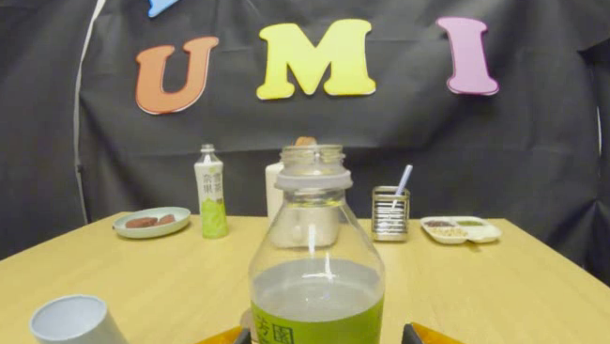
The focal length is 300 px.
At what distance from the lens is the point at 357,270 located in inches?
4.42

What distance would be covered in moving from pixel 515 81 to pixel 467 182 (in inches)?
14.90

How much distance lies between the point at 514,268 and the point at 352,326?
16.23 inches

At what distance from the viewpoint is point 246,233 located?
25.71 inches

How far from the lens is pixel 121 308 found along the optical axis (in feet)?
0.95

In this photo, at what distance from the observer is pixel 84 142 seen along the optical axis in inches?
36.02

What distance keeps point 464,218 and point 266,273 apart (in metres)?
0.62

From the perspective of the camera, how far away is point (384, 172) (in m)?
0.78

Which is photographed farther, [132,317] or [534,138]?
[534,138]

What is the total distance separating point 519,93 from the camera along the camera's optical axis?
66.2 centimetres

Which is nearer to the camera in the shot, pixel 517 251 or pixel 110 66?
pixel 517 251

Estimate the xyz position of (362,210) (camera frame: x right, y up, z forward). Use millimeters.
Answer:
(154, -116, 795)

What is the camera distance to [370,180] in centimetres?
79.0

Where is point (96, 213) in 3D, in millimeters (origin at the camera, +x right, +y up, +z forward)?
(-796, -145, 930)

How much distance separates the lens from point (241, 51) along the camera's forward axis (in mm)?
848

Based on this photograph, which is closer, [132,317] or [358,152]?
[132,317]

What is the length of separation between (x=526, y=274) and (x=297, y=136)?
2.167 feet

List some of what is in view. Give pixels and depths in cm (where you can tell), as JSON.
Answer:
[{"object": "white container", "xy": [274, 194]}, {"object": "small green plate", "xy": [153, 223]}, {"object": "shallow white tray", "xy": [460, 228], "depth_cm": 54.1}, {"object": "white cup", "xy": [81, 335]}, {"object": "wooden table", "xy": [549, 306], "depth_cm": 23.8}, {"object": "bottle", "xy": [318, 306], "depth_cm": 10.2}]
